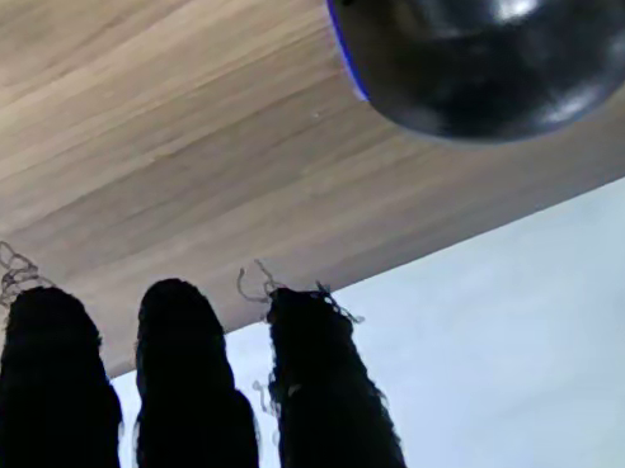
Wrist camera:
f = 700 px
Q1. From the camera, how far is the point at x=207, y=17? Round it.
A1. 8 inches

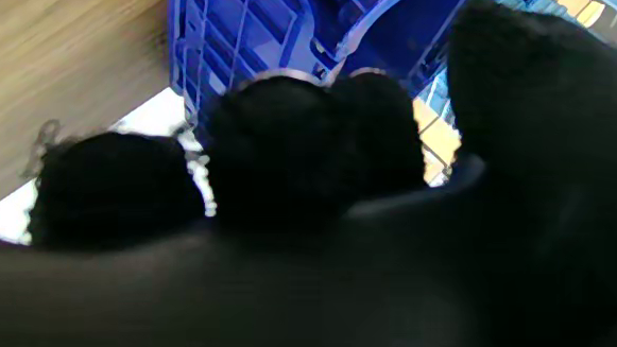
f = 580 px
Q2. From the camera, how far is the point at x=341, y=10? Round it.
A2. 10 inches

